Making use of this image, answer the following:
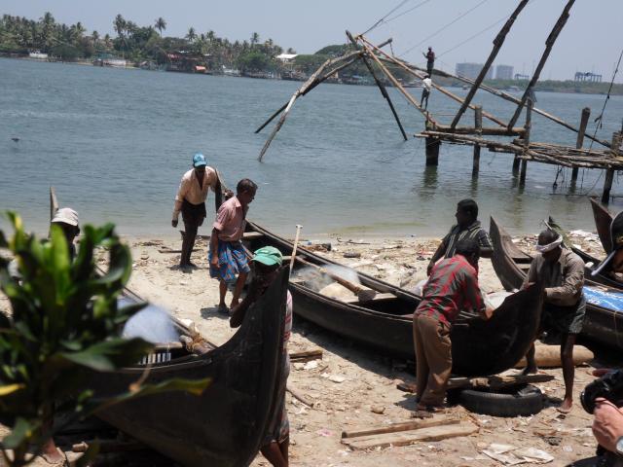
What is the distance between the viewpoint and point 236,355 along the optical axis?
448cm

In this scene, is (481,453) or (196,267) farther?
(196,267)

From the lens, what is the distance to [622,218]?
820 centimetres

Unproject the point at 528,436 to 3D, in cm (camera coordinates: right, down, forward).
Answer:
(157, 148, 581)

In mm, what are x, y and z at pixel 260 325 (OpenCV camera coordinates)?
(-280, 504, 4375)

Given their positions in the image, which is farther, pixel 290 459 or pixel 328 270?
pixel 328 270

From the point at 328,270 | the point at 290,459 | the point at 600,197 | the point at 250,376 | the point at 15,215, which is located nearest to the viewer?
the point at 15,215

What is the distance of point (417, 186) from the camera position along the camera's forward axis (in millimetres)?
23703

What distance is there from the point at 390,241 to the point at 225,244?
251 inches

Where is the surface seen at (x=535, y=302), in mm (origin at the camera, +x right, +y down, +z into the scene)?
(1654, 506, 5891)

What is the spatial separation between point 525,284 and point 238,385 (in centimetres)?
281

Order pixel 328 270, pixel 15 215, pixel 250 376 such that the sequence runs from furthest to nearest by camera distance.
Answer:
pixel 328 270
pixel 250 376
pixel 15 215

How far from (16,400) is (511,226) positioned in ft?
53.3

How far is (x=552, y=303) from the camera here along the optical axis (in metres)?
6.12

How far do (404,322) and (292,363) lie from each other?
115cm

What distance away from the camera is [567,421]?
20.1ft

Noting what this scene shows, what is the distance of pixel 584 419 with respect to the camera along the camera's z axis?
6172 millimetres

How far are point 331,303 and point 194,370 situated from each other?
3013mm

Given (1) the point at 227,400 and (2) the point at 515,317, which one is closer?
(1) the point at 227,400

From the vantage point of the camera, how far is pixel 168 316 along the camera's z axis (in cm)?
605

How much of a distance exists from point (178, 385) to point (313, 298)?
5.66 meters

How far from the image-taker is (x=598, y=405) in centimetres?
444

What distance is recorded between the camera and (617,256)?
6973 mm
